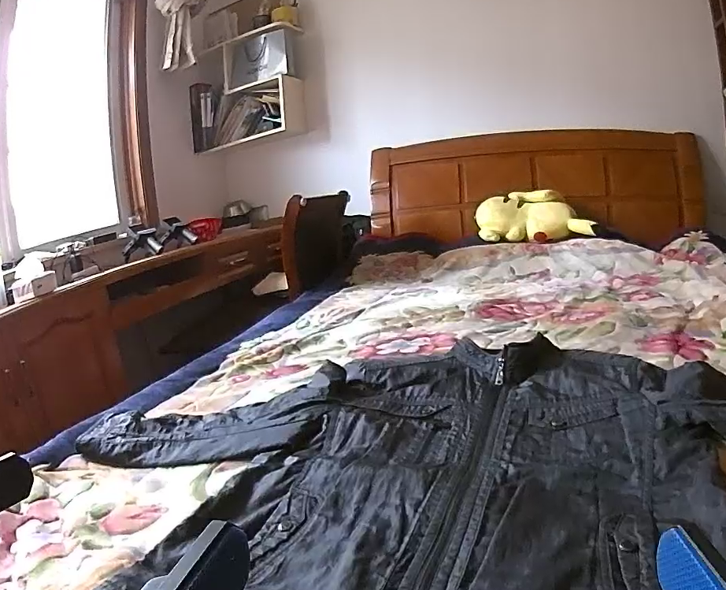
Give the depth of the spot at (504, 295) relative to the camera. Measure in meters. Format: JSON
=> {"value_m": 1.322}
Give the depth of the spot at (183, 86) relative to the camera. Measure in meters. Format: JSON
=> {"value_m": 2.175}
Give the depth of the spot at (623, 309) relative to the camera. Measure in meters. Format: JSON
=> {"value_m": 0.972}
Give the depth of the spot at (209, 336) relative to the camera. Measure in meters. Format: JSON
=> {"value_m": 1.689}
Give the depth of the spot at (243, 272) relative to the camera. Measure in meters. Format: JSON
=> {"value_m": 1.988}
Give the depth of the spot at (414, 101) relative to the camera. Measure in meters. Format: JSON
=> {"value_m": 2.116}
